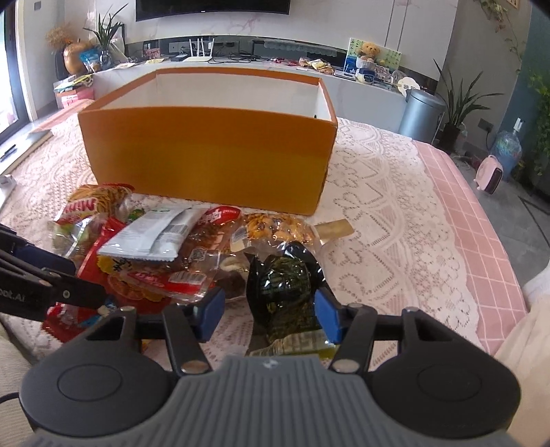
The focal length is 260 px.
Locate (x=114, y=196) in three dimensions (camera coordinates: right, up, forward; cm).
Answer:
(-17.8, 4.0, 25.0)

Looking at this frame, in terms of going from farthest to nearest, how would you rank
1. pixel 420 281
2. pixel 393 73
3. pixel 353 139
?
pixel 393 73 → pixel 353 139 → pixel 420 281

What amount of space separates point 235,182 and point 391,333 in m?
0.230

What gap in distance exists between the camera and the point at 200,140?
241 mm

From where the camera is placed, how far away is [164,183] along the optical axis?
28.6 centimetres

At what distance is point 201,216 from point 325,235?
12.9 cm

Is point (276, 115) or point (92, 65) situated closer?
point (276, 115)

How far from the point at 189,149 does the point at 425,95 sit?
161.4 centimetres

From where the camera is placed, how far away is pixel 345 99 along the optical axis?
151.9 centimetres

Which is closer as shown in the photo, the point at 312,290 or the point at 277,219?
the point at 312,290

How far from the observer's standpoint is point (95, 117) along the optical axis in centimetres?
22.2

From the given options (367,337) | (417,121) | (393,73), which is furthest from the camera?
(393,73)

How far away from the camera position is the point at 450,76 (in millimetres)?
1345

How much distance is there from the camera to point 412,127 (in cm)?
137.3

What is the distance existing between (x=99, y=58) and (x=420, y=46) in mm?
2579

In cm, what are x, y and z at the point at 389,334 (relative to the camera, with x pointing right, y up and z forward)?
(4.4, -3.8, 8.4)

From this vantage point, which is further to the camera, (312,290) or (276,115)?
(276,115)

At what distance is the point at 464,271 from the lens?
0.267 meters

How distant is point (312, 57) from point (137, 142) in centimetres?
188.5

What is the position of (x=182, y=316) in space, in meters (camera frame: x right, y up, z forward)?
(-0.032, -0.030, 0.084)

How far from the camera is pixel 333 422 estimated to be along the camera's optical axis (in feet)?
0.130

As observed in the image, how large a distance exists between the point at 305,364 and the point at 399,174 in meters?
0.430

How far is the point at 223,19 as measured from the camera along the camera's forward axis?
4.563ft
